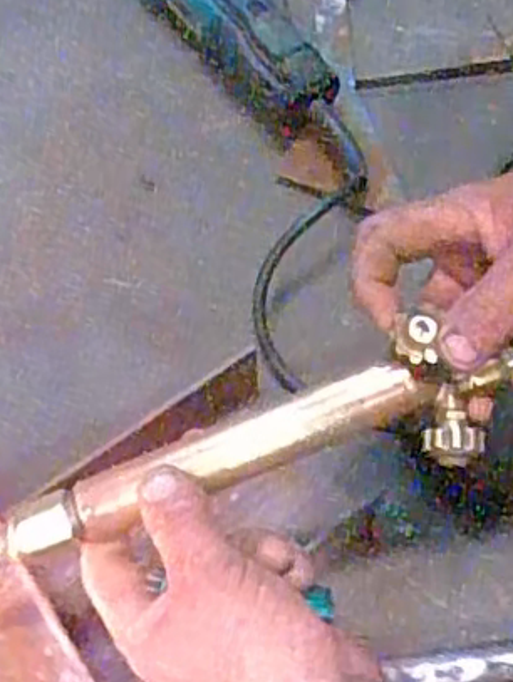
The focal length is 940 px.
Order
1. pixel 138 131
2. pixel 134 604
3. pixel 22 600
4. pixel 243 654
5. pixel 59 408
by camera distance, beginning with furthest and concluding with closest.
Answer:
pixel 138 131, pixel 59 408, pixel 22 600, pixel 134 604, pixel 243 654

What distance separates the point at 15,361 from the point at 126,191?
0.522 ft

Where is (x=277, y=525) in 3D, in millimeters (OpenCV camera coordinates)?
(13, 116, 594)

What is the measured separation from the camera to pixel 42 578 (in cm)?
47.5

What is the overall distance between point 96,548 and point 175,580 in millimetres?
58

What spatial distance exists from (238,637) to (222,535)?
4.8 cm

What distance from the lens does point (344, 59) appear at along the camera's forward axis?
818mm

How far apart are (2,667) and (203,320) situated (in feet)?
0.945

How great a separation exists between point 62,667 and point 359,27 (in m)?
0.590

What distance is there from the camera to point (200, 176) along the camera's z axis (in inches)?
28.69

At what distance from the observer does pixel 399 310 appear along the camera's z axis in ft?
1.306

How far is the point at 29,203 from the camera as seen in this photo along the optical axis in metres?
0.733

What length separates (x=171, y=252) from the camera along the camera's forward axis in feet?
2.351

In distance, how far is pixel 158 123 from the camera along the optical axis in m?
0.739

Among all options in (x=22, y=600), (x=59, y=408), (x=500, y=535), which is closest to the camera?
(x=22, y=600)

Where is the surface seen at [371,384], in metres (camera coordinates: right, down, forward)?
(0.050, 0.019, 0.409)

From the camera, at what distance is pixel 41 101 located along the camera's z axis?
2.552ft

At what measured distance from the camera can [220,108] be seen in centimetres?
72.4

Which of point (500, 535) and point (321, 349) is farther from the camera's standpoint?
point (321, 349)

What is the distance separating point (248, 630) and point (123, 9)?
1.928 ft

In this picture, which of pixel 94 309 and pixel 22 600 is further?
pixel 94 309

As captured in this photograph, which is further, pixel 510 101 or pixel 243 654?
pixel 510 101

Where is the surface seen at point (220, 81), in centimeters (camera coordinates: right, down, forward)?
(-2.8, -20.2, 72.1)
